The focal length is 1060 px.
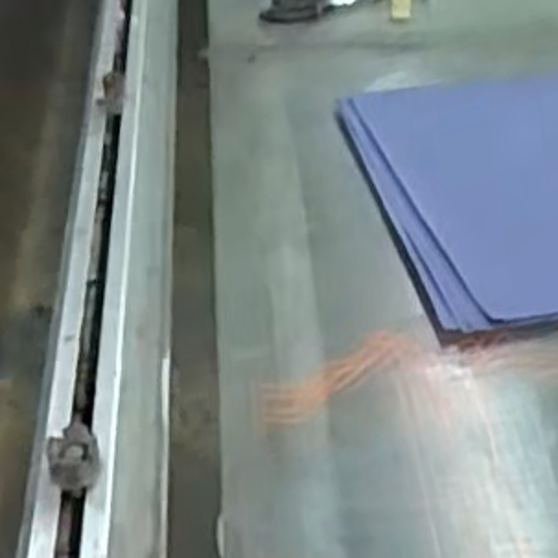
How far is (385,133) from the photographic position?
3.704ft

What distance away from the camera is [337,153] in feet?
3.517

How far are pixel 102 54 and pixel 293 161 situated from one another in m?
0.340

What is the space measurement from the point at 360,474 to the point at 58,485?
222 millimetres

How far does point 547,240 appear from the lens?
1026mm

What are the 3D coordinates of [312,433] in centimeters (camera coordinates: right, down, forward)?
(2.6, 11.9, 83.9)

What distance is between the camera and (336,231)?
3.305 feet

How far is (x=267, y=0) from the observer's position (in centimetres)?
139.0

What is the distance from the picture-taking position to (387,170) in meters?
1.070

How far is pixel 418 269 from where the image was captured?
97.4 centimetres

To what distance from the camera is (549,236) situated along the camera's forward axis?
1.027 meters

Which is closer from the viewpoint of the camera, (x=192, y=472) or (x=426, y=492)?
(x=426, y=492)

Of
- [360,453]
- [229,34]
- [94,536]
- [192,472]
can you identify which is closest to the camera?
[94,536]

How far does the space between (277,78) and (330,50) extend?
0.084m

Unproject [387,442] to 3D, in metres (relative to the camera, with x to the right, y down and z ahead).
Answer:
(0.084, 0.126, 0.832)

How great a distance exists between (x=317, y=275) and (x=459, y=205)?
0.167 meters

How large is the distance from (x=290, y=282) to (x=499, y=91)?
0.372 metres

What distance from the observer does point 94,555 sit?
72.3 centimetres

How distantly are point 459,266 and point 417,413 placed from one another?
8.24 inches

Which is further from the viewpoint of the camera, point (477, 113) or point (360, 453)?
point (477, 113)

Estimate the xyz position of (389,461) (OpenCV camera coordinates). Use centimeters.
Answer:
(8.4, 13.8, 82.1)

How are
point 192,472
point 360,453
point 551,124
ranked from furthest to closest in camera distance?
point 192,472 → point 551,124 → point 360,453

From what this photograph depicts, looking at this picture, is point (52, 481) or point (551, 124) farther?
point (551, 124)
